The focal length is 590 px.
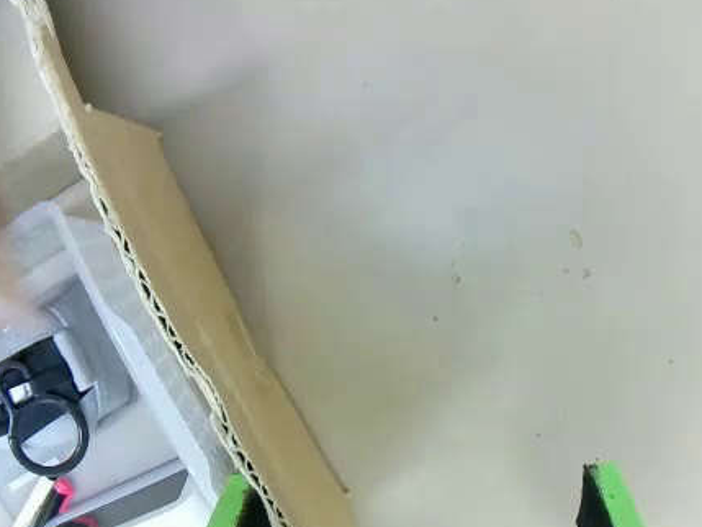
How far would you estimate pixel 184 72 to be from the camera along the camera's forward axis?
0.319 m

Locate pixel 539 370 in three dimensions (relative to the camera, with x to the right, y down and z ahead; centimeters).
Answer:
(11.3, 6.4, 34.1)

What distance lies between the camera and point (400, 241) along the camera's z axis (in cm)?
33.1

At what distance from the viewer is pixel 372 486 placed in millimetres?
346

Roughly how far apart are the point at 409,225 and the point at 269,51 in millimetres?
127

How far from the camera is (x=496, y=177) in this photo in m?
0.328

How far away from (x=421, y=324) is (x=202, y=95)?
0.593 ft

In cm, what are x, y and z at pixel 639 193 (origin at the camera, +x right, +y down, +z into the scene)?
(17.4, -4.5, 33.1)

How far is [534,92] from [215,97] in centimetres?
18.1

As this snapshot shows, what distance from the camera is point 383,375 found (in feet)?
1.112

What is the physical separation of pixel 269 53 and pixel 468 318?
7.46 inches

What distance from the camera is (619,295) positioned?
337 mm

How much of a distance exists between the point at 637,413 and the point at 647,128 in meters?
0.183

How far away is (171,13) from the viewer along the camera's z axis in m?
0.315

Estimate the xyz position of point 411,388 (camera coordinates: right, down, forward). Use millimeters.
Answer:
(35, 73, 340)

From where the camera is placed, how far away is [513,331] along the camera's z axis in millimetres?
338

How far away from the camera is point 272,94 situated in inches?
12.66

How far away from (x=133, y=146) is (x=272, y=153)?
3.84 inches
